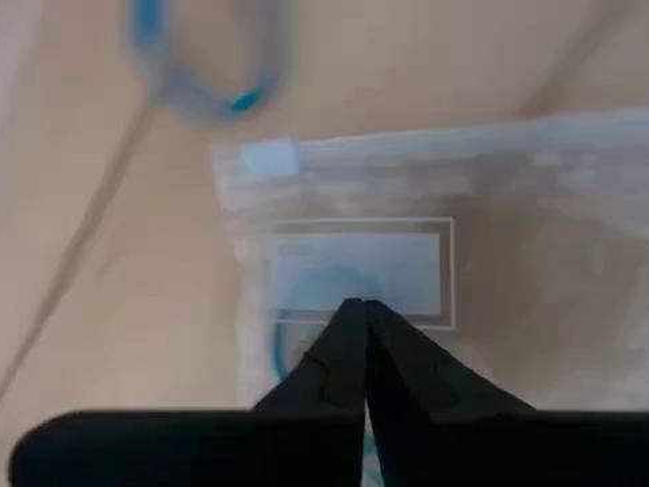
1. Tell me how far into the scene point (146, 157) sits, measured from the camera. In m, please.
0.131
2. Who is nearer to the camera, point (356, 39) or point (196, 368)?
point (356, 39)
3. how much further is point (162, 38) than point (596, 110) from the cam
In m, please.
0.027
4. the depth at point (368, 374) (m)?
0.084
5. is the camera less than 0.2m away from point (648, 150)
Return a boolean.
True
